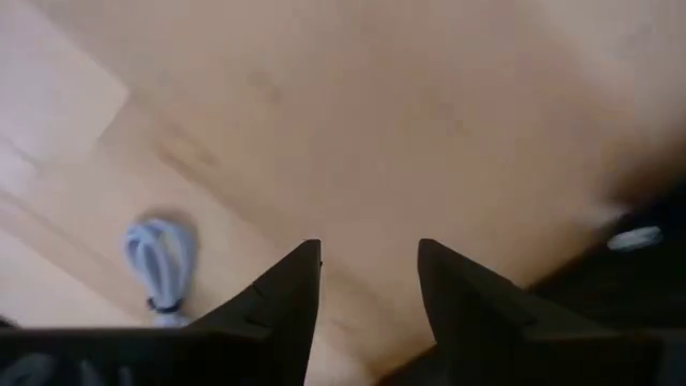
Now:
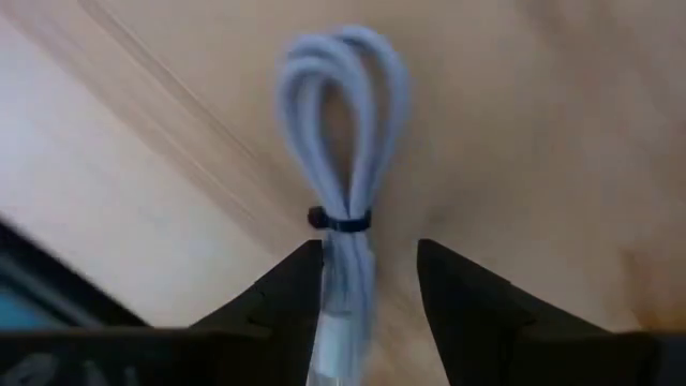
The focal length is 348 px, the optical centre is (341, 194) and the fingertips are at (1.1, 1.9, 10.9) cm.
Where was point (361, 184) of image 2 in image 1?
[169, 292]
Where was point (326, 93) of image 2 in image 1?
[147, 250]
